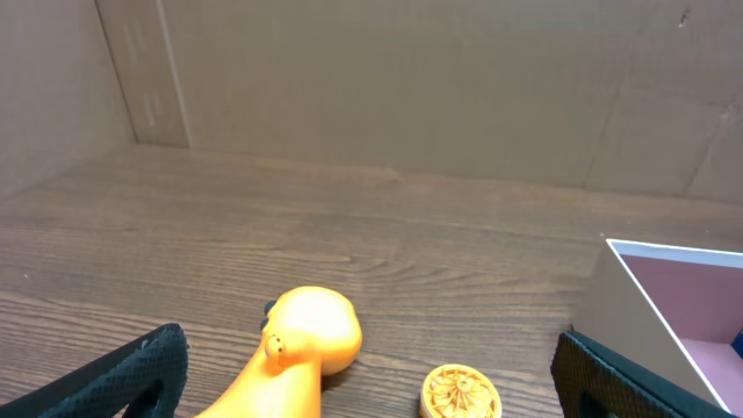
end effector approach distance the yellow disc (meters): 0.099
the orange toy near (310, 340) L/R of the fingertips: left
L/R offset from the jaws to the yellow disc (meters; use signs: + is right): 0.057
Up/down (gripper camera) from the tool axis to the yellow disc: down
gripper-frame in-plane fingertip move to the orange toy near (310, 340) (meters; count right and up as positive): -0.038, -0.103
